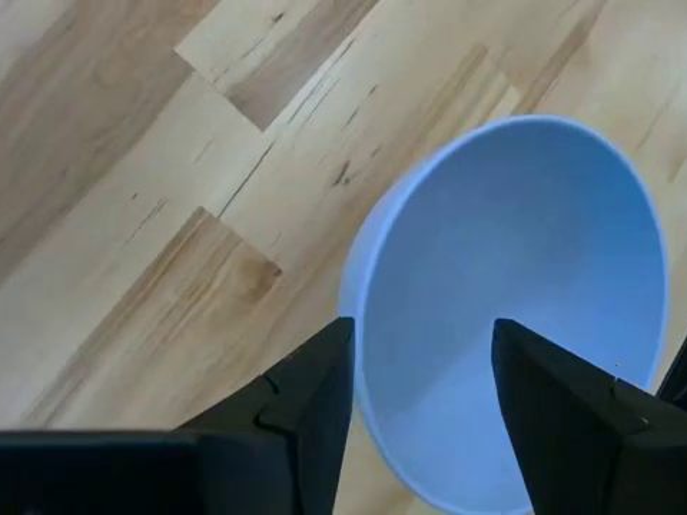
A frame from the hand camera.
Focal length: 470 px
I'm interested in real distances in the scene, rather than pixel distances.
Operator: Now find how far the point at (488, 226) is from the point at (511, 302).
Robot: 4.7 centimeters.
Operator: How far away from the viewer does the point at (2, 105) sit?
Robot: 17.0 centimeters.
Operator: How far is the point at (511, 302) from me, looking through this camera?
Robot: 23.0 centimeters.
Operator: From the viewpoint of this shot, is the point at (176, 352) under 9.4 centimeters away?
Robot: No.
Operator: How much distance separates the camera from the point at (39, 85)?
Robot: 17.3 centimeters.
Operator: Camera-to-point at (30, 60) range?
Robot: 17.2 centimeters.
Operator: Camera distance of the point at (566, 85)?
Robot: 25.4 centimeters.
